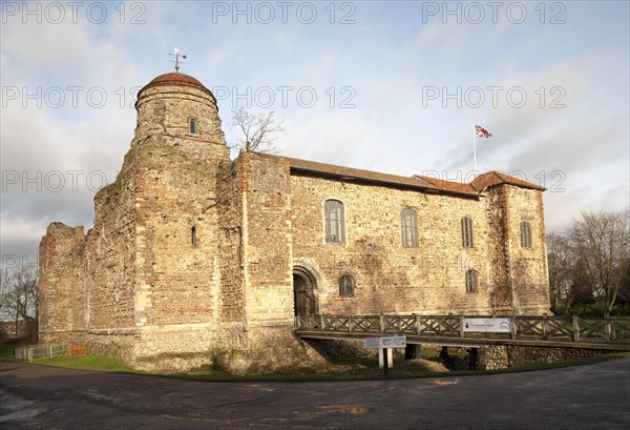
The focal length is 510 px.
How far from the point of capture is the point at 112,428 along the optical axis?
32.1ft

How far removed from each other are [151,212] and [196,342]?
5.45 m

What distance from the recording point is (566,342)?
13.1 metres

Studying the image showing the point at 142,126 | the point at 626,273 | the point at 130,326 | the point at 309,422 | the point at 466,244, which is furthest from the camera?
the point at 626,273

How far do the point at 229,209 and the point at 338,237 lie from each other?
5694mm

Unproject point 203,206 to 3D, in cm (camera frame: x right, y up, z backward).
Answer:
(-476, 36, -2175)

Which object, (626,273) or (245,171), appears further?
(626,273)

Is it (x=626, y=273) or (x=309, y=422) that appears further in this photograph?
(x=626, y=273)

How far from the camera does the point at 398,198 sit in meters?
26.8

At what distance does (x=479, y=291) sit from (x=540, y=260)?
5359mm

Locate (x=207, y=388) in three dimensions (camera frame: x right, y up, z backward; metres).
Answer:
(-2.97, -4.79, -14.12)

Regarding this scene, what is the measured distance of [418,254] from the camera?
2692 centimetres

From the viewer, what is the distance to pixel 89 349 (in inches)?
952

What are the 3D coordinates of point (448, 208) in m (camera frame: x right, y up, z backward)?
(7.56, 0.36, -28.88)

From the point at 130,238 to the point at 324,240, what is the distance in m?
8.53

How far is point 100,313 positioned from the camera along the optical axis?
23.6 metres

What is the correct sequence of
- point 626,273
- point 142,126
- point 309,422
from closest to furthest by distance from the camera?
1. point 309,422
2. point 142,126
3. point 626,273

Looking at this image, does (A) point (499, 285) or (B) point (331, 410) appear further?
(A) point (499, 285)

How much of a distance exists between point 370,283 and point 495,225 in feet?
33.8

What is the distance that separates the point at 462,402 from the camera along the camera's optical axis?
1092 cm

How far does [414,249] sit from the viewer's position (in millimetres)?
26844

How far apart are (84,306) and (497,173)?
25511 mm

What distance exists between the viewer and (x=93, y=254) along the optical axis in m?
25.7
